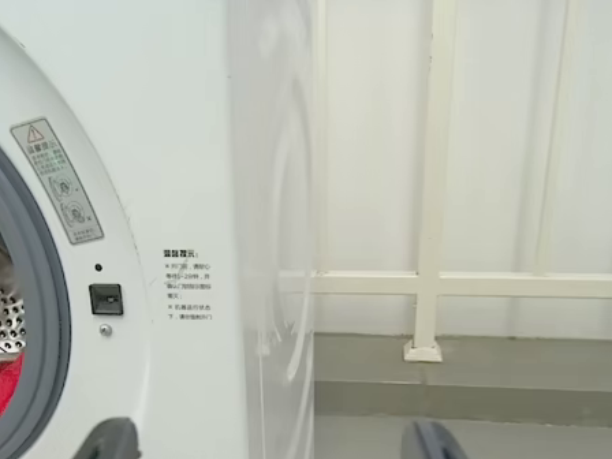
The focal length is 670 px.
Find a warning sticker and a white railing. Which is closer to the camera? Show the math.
Warning sticker: pixel (33, 134), depth: about 41.1 cm
White railing: pixel (433, 277), depth: about 119.5 cm
Comparison: 41.1 < 119.5
Answer: warning sticker
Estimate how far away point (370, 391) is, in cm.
120.0
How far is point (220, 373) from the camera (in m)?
0.427
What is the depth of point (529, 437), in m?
1.112
